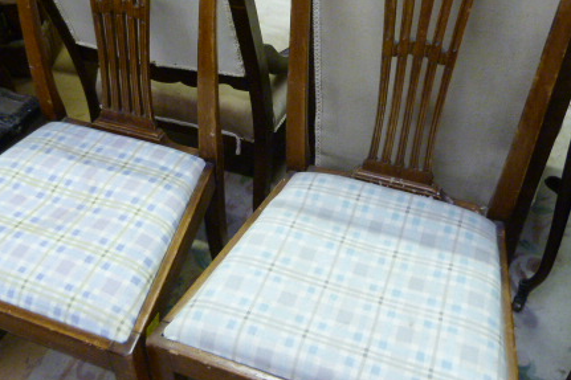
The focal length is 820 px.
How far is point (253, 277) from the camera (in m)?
1.160
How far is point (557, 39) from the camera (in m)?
1.145
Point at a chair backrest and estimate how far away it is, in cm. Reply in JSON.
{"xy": [439, 17], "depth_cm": 118.3}
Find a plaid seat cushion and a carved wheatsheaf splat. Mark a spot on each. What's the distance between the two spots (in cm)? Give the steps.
Plaid seat cushion: pixel (366, 305), depth ≈ 112.8 cm
Carved wheatsheaf splat: pixel (427, 12), depth ≈ 118.5 cm
Difference across the image ≈ 42.4 cm
Depth difference = 118.5 − 112.8 = 5.7 cm
Total distance = √(difference across the image² + depth difference²) = √(42.4² + 5.7²) = 42.8 cm
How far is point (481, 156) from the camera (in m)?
1.327
